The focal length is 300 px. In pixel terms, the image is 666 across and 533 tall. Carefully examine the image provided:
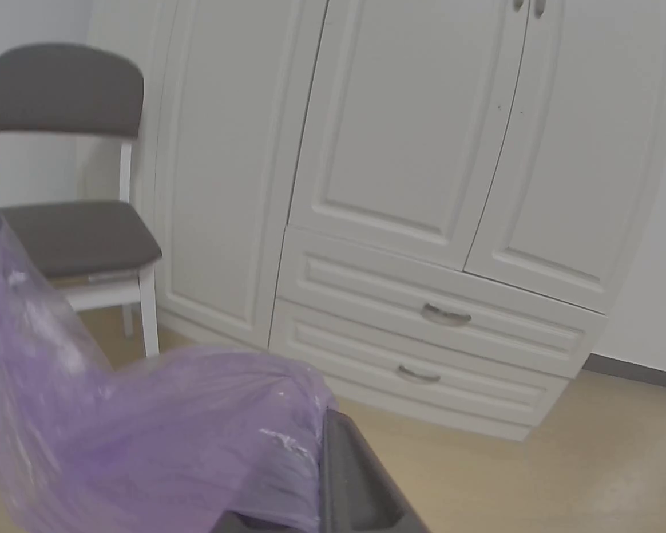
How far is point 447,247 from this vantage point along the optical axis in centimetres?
60.2

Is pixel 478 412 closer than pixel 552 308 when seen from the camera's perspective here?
No

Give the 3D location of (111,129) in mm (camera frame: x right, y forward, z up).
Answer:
(-517, 545, 322)

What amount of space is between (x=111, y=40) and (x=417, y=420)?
4.647 feet

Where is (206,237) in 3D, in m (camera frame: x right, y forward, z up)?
(-0.325, 0.724, 0.074)

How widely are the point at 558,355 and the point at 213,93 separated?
3.374 feet

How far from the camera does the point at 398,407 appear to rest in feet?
2.527

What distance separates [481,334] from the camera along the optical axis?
0.638m

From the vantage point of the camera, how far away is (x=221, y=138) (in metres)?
0.628

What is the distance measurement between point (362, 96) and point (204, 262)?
562 millimetres

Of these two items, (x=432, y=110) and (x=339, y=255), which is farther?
(x=339, y=255)

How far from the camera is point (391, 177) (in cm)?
58.2

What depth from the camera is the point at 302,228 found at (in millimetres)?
658

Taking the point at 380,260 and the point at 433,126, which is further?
the point at 380,260

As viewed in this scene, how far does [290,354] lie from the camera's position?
0.783m

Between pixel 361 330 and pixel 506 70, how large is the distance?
640 millimetres

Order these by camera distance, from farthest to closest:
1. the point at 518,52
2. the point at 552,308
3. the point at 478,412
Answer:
the point at 478,412 → the point at 552,308 → the point at 518,52

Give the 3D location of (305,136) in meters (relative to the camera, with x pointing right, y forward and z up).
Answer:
(-0.054, 0.589, 0.272)

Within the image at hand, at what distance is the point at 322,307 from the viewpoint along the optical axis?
0.711 m

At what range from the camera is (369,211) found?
2.020 feet

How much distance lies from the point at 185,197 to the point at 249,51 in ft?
1.280

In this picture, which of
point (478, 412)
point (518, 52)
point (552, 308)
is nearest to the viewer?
point (518, 52)

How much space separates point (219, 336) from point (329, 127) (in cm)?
64.7
